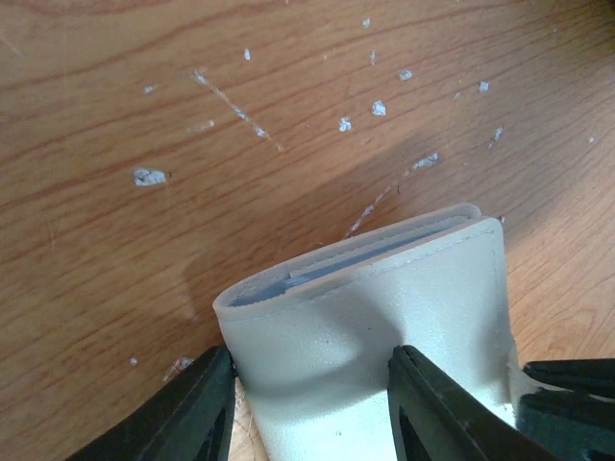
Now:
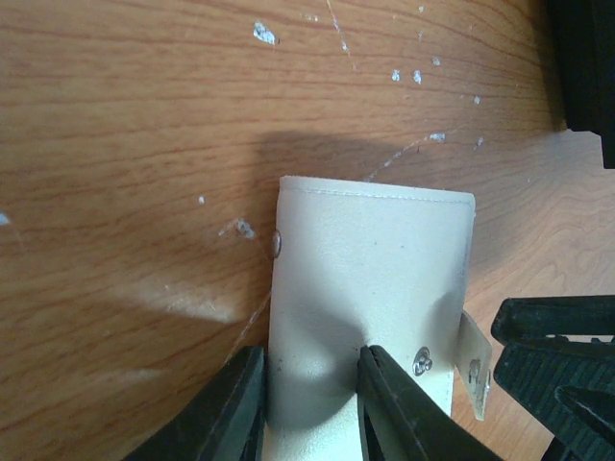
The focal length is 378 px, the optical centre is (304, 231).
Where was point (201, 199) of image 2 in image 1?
[133, 361]
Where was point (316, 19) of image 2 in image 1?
[212, 124]
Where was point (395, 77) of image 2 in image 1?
[344, 127]
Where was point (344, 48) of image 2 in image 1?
[260, 134]
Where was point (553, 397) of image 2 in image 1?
moved
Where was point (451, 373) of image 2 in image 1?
hidden
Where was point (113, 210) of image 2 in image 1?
[48, 407]
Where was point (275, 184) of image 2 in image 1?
[212, 313]
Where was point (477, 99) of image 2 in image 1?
[484, 85]
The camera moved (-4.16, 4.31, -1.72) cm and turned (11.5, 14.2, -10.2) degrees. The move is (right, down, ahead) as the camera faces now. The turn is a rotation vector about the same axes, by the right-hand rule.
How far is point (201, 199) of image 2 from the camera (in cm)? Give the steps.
Same point in image 1: (133, 361)
Lens distortion: small
With the camera's turn undone = (133, 361) rotated by (-11.5, -14.2, 10.2) degrees = (-59, 435)
Parallax in x = -59 - 201 = -260 px
Pixels from centre = -59 - 304 = -363 px
Depth = (focal length * move right - pixels from centre * move ahead) / parallax = (378 * (-4.16) - (-363) * (-1.72)) / (-260) = (-1572.48 - 624.36) / (-260) = -2196.84 / (-260) = 8.4 cm
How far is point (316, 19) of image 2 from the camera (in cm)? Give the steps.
Same point in image 1: (212, 124)
Lens distortion: small
With the camera's turn undone = (212, 124) rotated by (-11.5, -14.2, 10.2) degrees = (126, 173)
Parallax in x = 126 - 316 = -190 px
Pixels from centre = 126 - 304 = -178 px
Depth = (focal length * move right - pixels from centre * move ahead) / parallax = (378 * (-4.16) - (-178) * (-1.72)) / (-190) = (-1572.48 - 306.16) / (-190) = -1878.64 / (-190) = 9.9 cm
